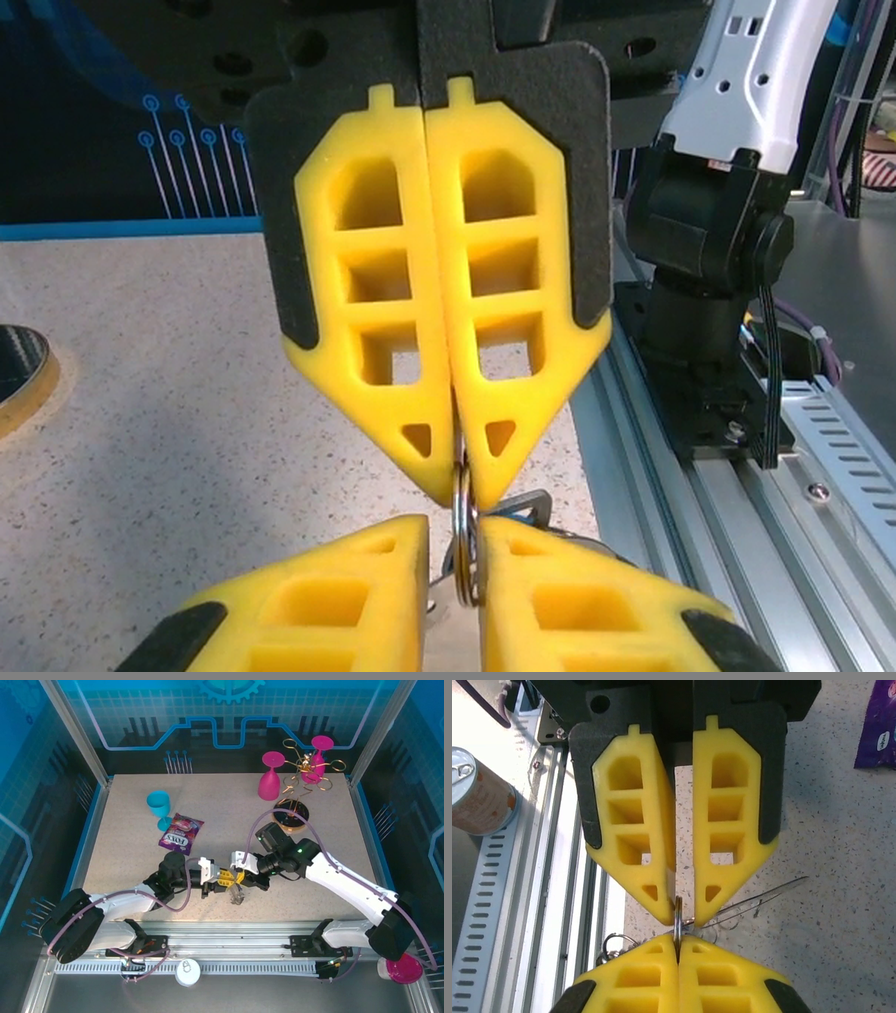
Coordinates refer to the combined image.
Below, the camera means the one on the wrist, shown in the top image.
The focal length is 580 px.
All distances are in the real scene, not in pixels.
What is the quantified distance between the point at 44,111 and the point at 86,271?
0.712 feet

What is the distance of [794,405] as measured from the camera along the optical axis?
0.372 m

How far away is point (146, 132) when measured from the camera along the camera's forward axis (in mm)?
650

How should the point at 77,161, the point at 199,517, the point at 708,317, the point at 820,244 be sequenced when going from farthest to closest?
1. the point at 77,161
2. the point at 820,244
3. the point at 708,317
4. the point at 199,517

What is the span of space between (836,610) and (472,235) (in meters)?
0.284

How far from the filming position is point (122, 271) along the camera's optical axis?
22.61 inches

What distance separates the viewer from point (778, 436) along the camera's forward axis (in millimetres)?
327

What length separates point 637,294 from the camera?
483mm

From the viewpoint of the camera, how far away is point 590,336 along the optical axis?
8.6cm

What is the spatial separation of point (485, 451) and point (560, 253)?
3.2 cm

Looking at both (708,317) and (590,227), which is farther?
(708,317)

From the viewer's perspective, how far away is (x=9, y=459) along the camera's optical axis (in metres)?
0.361

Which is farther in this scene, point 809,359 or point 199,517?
point 809,359

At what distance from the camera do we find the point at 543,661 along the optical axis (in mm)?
56

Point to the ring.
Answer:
[468,553]

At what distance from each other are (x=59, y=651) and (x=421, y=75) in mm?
307

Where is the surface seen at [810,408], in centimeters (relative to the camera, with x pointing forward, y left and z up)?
(36.9, -23.3, -4.7)

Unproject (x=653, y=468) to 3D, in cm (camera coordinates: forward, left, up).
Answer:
(33.9, -12.1, -7.8)
